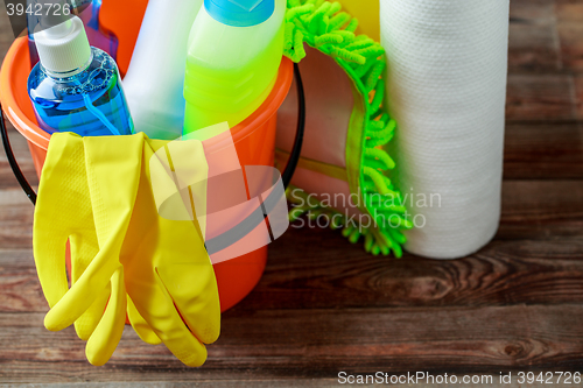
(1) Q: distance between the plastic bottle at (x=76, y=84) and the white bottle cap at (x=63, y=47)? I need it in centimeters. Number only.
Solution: 4.8
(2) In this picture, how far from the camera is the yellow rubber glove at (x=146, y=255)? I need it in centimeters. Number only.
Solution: 83.1
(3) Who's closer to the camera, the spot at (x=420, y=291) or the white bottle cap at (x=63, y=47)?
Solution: white bottle cap at (x=63, y=47)
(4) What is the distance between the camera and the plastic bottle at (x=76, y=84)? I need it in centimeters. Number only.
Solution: 81.1
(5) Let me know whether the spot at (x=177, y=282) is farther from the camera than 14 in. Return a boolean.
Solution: true
